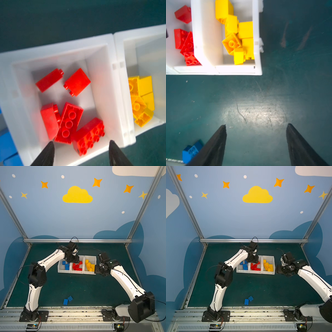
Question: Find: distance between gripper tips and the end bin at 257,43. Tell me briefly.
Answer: I estimate 126 mm.

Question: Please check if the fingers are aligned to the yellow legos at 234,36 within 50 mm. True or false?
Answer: False

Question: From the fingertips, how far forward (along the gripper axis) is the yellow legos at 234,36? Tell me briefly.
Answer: Looks like 160 mm.

